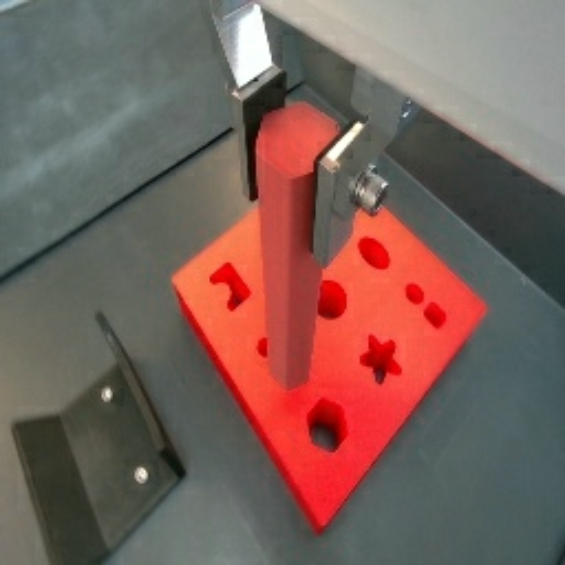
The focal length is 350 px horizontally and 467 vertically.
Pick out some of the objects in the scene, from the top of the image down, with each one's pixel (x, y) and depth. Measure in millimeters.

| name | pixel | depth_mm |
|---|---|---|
| red shape sorting board | [391, 318] | 334 |
| black metal bracket | [93, 468] | 317 |

